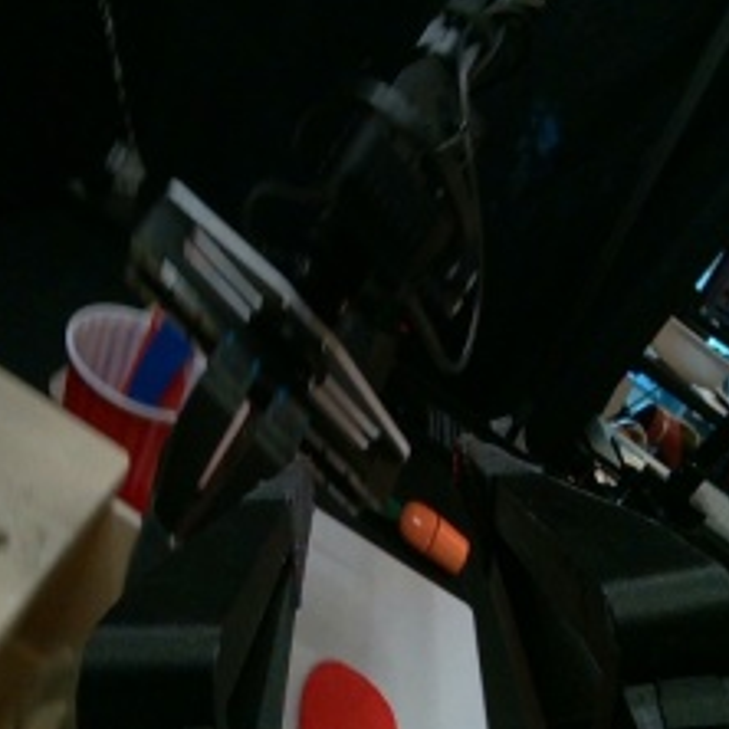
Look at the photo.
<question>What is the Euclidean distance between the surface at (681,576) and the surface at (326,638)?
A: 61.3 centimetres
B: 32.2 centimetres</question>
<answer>B</answer>
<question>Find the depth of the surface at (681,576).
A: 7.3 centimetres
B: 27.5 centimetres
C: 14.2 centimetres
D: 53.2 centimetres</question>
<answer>A</answer>
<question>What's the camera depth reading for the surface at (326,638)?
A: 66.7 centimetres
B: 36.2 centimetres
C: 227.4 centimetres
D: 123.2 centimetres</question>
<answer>B</answer>
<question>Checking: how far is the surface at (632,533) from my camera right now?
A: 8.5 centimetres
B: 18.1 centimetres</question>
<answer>A</answer>
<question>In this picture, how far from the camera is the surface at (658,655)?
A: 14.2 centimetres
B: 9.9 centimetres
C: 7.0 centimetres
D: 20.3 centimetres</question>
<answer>C</answer>
